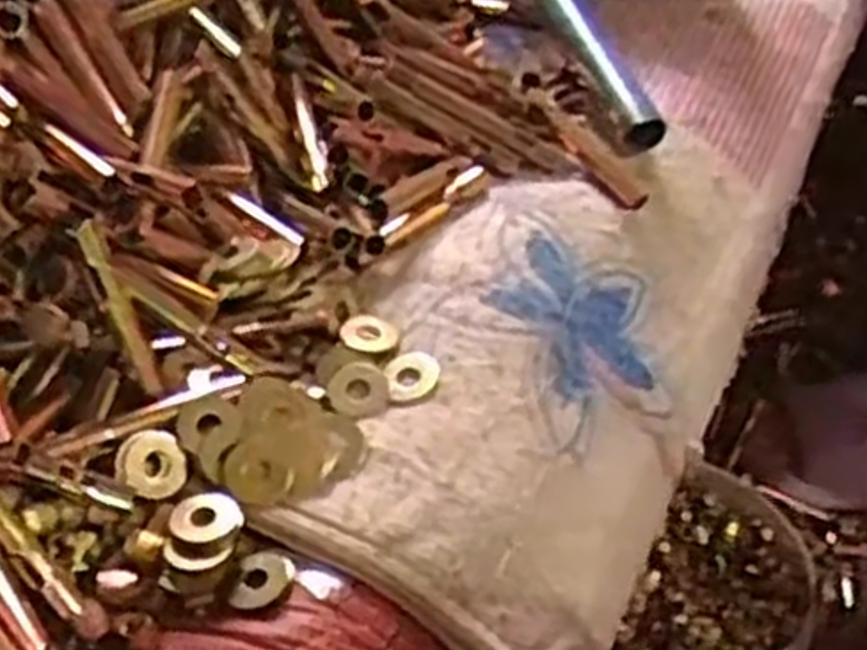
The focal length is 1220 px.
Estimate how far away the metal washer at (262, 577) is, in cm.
44.0
